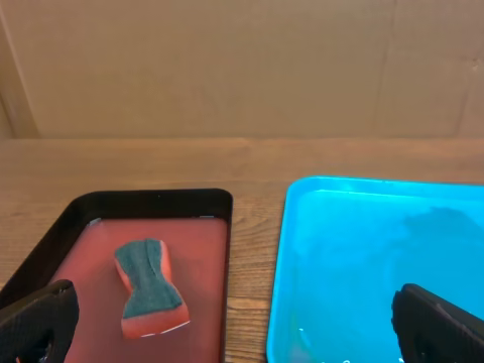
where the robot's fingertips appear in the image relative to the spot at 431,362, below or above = above
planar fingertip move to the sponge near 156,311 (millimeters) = 63 to the left; 131 down
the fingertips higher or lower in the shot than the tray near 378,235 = lower
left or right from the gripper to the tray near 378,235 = right
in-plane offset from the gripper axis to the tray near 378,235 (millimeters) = 155 to the right; 137 down
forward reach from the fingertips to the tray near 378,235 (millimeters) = 225
